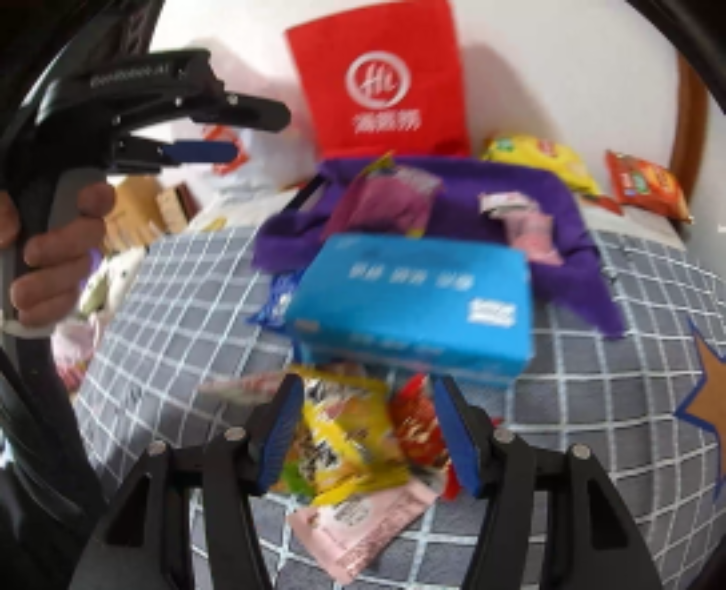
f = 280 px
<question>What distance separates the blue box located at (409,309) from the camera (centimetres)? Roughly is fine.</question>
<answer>16 cm</answer>
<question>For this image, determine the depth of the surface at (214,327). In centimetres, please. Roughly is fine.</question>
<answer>26 cm</answer>
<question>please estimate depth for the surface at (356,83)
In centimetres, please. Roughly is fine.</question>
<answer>29 cm</answer>
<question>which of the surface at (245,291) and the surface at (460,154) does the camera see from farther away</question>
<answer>the surface at (460,154)</answer>
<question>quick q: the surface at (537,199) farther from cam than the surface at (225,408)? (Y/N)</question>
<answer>Y</answer>
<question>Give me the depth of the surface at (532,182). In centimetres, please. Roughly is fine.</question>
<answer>29 cm</answer>
